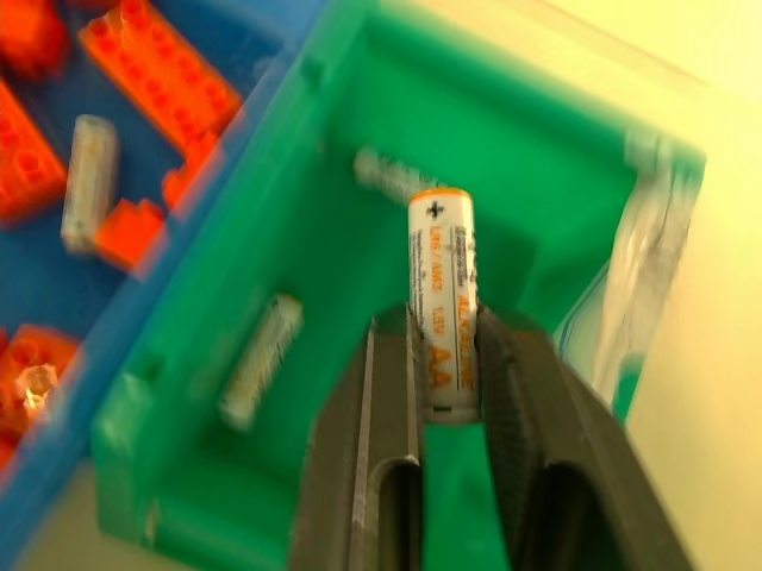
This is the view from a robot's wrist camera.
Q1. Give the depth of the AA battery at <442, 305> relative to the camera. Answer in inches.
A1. It's about 3.5 in away.

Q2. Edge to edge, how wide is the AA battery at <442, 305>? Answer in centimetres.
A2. Looks like 1.3 cm.

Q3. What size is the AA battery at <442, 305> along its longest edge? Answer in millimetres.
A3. About 48 mm, I think.

